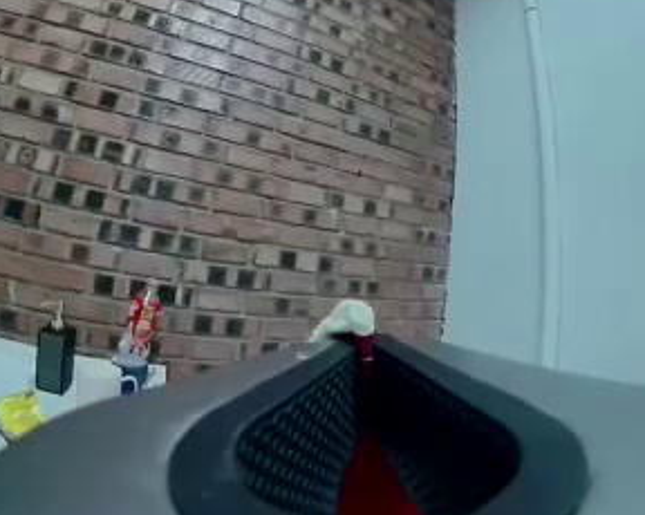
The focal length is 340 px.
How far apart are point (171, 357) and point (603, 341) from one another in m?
1.017

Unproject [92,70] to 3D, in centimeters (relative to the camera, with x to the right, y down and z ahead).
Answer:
(-57.5, -42.4, 66.2)

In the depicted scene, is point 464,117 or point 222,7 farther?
point 464,117

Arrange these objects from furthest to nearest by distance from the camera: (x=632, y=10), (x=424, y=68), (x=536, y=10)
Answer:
1. (x=424, y=68)
2. (x=536, y=10)
3. (x=632, y=10)

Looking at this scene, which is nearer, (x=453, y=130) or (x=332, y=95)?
(x=332, y=95)

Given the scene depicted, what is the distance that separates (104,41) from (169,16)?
0.602 ft

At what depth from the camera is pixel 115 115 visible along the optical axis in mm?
700

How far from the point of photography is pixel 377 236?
40.08 inches

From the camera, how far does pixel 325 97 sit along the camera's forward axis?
918 millimetres

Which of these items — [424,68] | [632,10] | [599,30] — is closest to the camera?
[632,10]

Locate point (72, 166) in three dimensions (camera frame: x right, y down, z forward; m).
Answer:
(-0.582, -0.182, 0.675)

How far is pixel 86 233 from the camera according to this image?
2.312ft

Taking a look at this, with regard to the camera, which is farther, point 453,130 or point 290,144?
point 453,130

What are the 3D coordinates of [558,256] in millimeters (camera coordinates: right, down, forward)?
(602, 21, 763)

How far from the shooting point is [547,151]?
776mm

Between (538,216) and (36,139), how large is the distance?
50.87 inches

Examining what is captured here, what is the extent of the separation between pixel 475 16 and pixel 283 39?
81.7cm

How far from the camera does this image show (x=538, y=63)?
78.1 centimetres

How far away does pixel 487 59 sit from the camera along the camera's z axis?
0.991 metres

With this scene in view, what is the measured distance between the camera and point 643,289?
1.895 feet

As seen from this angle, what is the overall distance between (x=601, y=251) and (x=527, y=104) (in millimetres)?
501

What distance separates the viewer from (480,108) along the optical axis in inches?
40.61

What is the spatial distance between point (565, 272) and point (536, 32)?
29.22 inches
